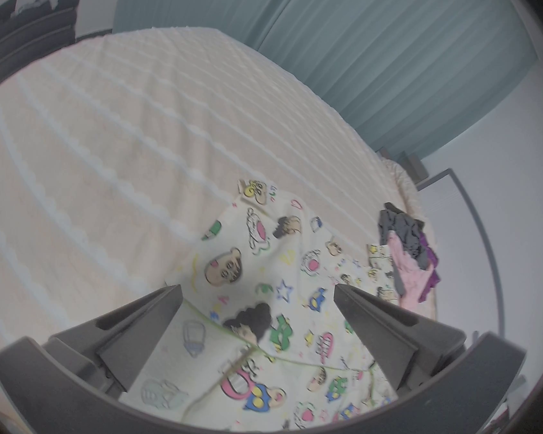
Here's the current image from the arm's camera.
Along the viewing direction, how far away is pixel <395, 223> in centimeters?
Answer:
About 53.1 cm.
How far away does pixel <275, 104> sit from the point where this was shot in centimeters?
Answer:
About 45.6 cm.
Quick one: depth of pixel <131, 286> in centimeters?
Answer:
About 12.6 cm.
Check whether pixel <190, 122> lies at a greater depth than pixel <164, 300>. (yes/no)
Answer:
Yes.
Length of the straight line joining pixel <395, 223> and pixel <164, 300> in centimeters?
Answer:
About 68.0 cm.
